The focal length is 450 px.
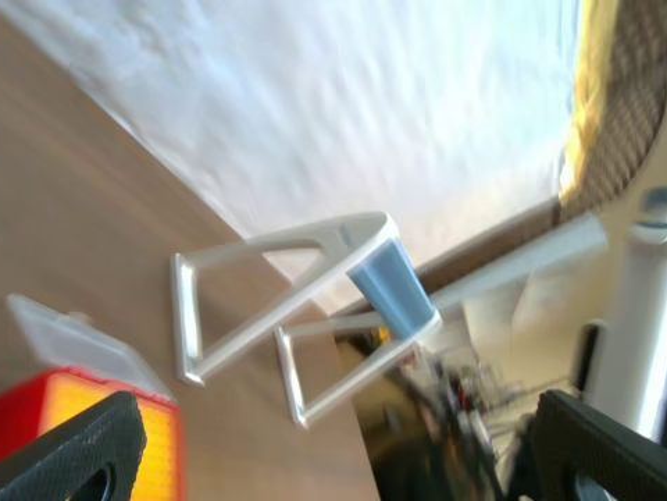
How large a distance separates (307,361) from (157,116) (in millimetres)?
529

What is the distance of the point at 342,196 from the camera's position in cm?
86.4

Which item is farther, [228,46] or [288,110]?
[288,110]

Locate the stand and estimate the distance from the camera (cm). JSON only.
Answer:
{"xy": [286, 313], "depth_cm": 48.9}

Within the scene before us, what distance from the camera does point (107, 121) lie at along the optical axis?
22.37 inches

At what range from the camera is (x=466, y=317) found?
88.74 inches

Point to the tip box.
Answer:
(74,409)

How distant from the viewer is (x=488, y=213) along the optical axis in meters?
1.086

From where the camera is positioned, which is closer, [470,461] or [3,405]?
[3,405]

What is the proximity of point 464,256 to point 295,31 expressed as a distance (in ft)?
2.734

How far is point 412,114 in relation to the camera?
0.760 m

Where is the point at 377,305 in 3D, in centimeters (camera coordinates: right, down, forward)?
(5.8, 7.3, 60.0)

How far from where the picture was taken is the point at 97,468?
83 mm

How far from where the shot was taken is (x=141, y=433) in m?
0.100

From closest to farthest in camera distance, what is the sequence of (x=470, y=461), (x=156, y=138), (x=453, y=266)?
1. (x=156, y=138)
2. (x=453, y=266)
3. (x=470, y=461)

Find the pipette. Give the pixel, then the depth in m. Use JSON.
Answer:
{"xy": [649, 334], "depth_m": 0.250}

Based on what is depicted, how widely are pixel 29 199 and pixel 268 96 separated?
0.353 m

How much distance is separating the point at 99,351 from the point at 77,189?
177mm

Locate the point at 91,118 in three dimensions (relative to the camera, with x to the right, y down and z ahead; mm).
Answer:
(-290, -157, 532)

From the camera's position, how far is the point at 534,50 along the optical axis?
73.6 centimetres
